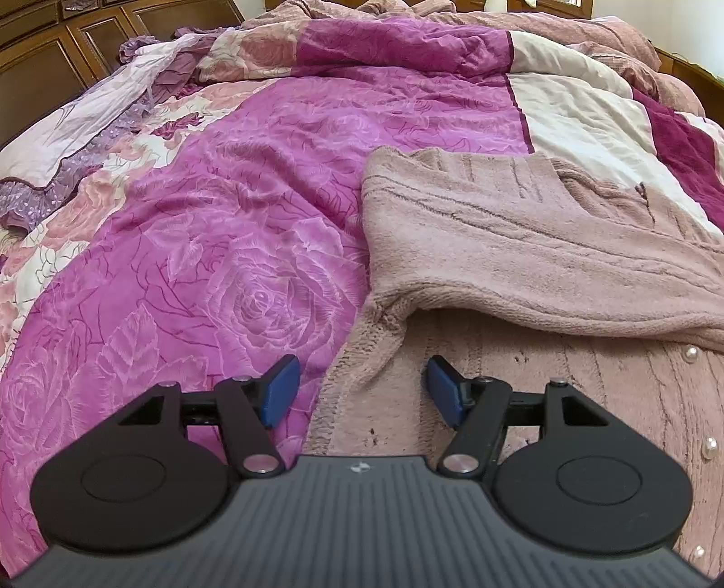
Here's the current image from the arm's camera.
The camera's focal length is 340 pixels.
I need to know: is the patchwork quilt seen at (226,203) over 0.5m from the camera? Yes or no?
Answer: no
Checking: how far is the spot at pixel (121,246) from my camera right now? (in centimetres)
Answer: 22.7cm
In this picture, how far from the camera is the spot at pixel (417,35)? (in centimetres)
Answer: 45.3cm
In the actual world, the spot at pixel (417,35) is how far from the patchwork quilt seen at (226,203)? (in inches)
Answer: 17.9in
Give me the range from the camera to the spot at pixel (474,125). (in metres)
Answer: 0.370m
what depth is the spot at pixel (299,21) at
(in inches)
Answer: 18.7in
